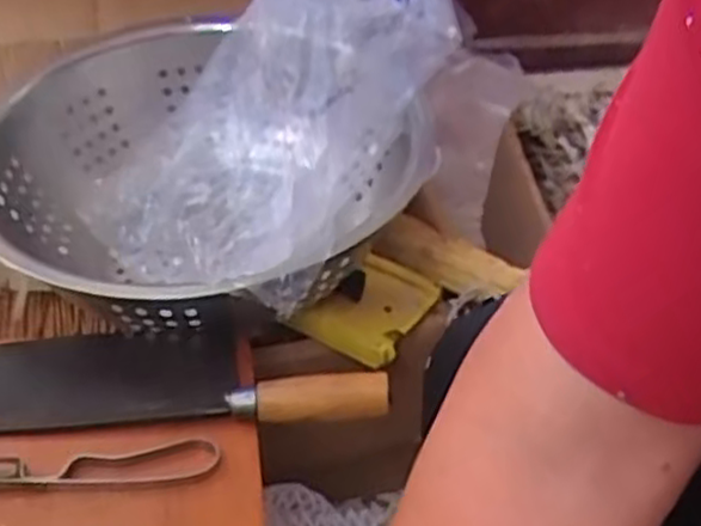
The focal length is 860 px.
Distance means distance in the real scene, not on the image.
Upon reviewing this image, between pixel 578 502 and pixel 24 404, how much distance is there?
0.40 m

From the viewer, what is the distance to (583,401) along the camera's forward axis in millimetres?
274

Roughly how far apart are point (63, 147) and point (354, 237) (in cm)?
34.5

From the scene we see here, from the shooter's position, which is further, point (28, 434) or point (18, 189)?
point (18, 189)

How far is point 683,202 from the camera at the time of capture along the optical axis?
242 millimetres

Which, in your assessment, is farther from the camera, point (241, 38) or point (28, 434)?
point (241, 38)

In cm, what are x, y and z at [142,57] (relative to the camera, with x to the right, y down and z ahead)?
(-19.7, -19.5, 82.3)

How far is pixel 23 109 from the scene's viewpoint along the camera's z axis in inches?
29.59

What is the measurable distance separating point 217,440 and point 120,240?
0.922 ft

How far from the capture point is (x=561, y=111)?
0.96 meters

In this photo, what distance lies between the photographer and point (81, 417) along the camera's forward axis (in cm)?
54.7

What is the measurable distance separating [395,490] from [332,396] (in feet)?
1.15

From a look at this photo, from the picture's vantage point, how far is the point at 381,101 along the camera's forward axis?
2.333 feet

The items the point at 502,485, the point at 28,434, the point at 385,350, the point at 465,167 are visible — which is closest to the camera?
the point at 502,485

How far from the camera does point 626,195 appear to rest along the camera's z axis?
0.841ft

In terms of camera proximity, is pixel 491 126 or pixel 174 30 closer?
pixel 174 30

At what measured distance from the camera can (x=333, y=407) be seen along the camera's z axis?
21.88 inches

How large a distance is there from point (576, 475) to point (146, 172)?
0.61 meters

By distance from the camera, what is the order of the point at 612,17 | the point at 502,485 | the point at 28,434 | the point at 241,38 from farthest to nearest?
1. the point at 612,17
2. the point at 241,38
3. the point at 28,434
4. the point at 502,485

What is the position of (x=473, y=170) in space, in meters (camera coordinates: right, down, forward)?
(0.174, -0.131, 1.216)

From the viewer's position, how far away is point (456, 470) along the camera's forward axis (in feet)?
0.90

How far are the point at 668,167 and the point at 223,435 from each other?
37.3 centimetres

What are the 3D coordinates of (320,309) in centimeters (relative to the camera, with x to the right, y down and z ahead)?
(-2.4, 3.7, 70.1)
